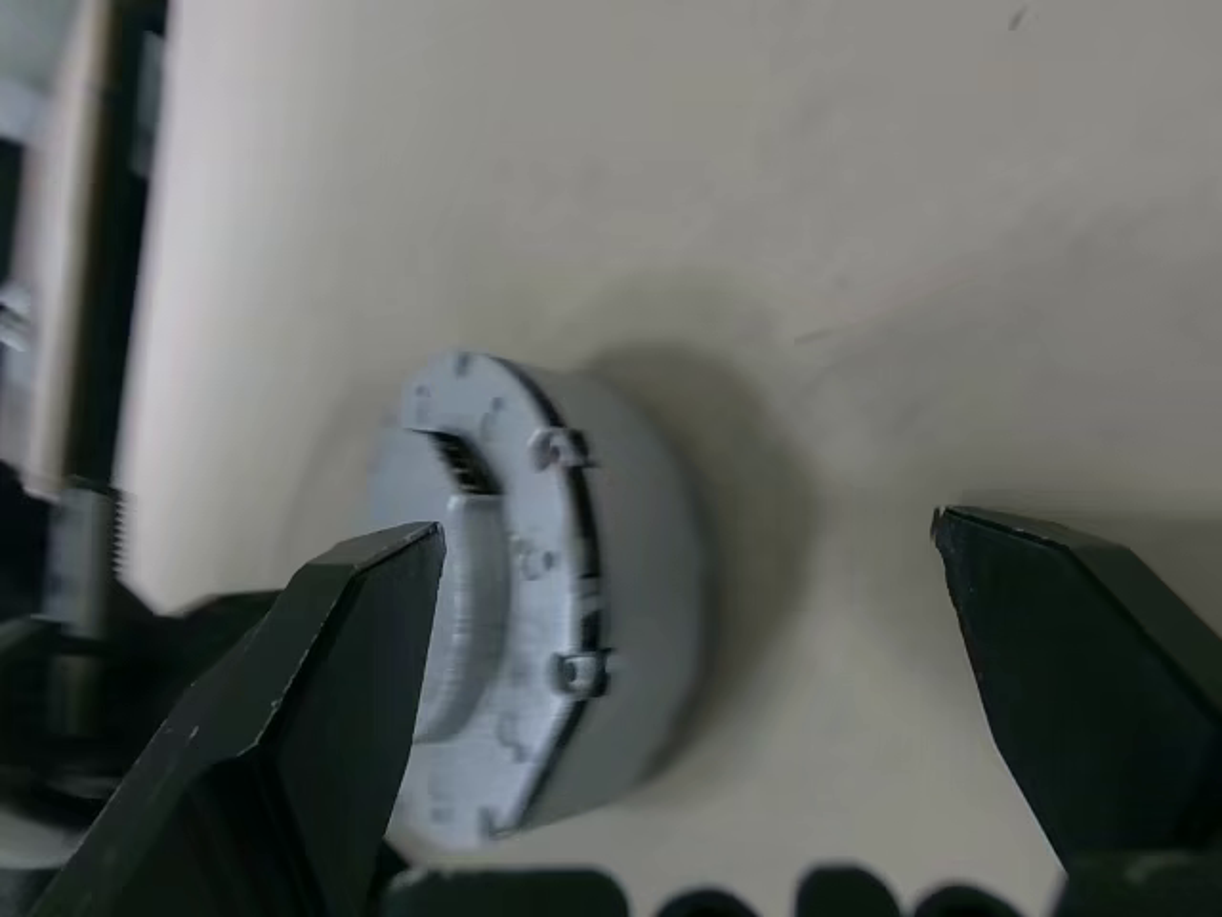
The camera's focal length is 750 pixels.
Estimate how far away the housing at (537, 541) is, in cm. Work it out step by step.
Actual size ≈ 7.3 cm
Edges: (523, 368), (560, 819)
Size in pixels = √((560 − 523)² + (819 − 368)²) = 453 px
Depth = focal length × actual size / size in pixels = 750 × 7.3 / 453 = 12.1 cm
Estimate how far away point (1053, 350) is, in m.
0.10
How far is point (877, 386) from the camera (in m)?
0.11
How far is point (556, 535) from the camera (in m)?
0.12
